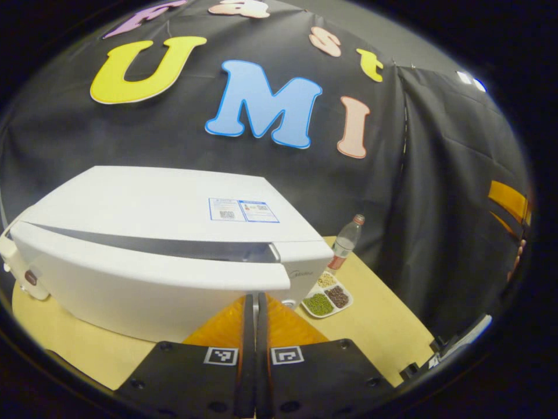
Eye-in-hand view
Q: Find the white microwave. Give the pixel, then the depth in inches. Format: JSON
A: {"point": [158, 244], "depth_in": 5.9}
